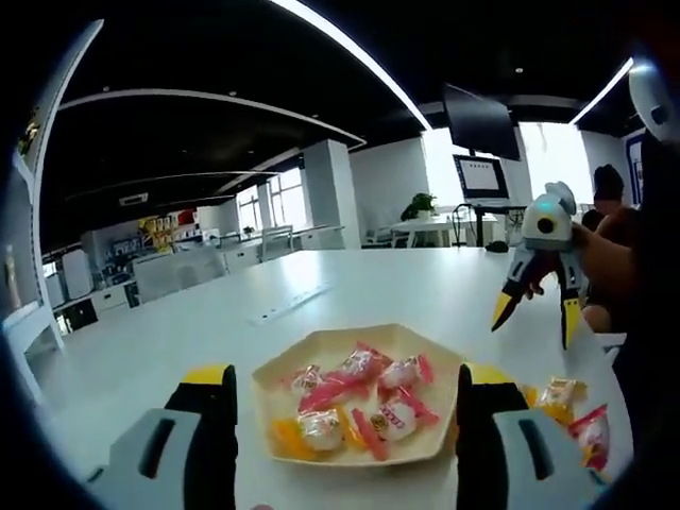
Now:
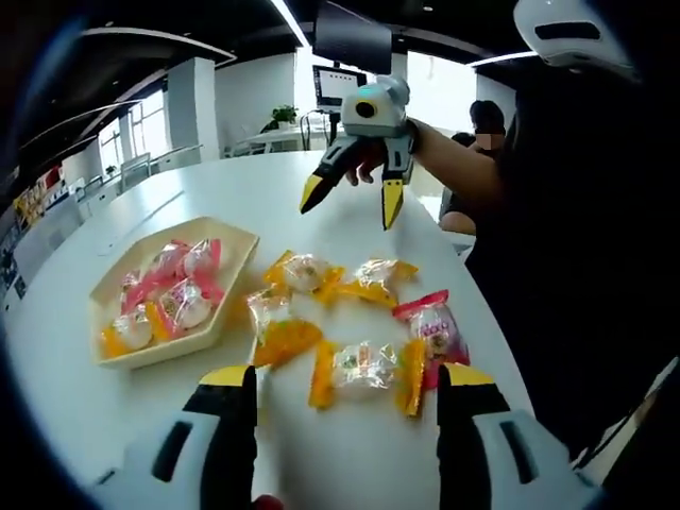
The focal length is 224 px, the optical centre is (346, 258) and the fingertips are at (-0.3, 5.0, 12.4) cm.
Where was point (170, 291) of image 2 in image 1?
[379, 406]
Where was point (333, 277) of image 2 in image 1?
[528, 400]
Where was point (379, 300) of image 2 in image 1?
[562, 419]
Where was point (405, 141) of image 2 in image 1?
[576, 255]
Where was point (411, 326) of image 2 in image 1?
[579, 439]
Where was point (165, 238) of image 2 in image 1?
[348, 338]
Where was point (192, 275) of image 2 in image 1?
[400, 392]
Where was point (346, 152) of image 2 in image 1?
[528, 268]
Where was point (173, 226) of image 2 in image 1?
[360, 328]
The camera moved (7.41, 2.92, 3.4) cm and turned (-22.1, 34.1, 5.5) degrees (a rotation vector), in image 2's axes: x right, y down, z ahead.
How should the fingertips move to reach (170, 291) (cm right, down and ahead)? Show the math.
Same point in image 1: (379, 406)
Lens distortion: too large to triangulate
Depth by eye ≈ 13.1 cm
Right of the camera ≈ -13.5 cm
Down from the camera ≈ 2.5 cm
From the fingertips = (right, down, depth) − fingertips = (-13.5, 2.5, 13.1) − (-0.3, 5.0, 12.4) = (-13.2, -2.5, 0.7) cm
Between the fingers? no
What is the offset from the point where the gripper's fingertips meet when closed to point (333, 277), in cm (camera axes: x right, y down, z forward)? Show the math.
Same point in image 1: (528, 400)
Lens distortion: too large to triangulate
Depth by eye ≈ 18.0 cm
Right of the camera = (x − centre x) × depth ÷ focal length = (333 − 346) × 18.0 ÷ 224 = -1.0 cm
Down from the camera = (y − centre y) × depth ÷ focal length = (277 − 258) × 18.0 ÷ 224 = 1.5 cm
From the fingertips = (right, down, depth) − fingertips = (-1.0, 1.5, 18.0) − (-0.3, 5.0, 12.4) = (-0.7, -3.5, 5.6) cm
Between the fingers? no
